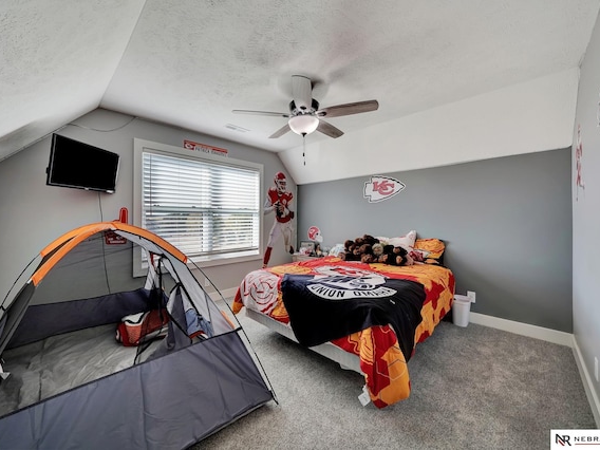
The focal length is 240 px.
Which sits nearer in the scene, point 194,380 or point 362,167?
point 194,380

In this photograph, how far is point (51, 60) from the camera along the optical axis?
1302 millimetres

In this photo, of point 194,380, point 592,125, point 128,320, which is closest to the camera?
point 194,380

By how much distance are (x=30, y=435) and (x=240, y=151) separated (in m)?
3.66

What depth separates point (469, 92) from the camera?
95.7 inches

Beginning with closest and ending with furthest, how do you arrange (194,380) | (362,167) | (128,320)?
(194,380)
(128,320)
(362,167)

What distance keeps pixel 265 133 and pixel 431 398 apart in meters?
3.43

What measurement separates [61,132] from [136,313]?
2060mm

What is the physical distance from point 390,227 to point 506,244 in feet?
4.39

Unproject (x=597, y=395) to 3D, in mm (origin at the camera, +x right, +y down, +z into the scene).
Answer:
(1745, 1006, 1503)

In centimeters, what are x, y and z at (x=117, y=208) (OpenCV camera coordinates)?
(-219, -20, 279)

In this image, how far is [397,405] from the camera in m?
1.62

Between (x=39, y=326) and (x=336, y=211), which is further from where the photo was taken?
(x=336, y=211)

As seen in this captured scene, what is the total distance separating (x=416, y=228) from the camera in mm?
3527

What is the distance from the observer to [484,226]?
3.00m

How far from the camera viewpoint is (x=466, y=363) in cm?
212

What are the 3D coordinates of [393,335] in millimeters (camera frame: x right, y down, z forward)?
(576, 688, 1534)

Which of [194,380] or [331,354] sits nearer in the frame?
[194,380]

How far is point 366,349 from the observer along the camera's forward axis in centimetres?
153

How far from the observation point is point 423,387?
5.92 ft

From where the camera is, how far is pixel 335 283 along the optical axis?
2.18 meters

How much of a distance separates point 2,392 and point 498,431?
2806 millimetres

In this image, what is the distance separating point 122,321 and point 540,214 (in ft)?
13.9
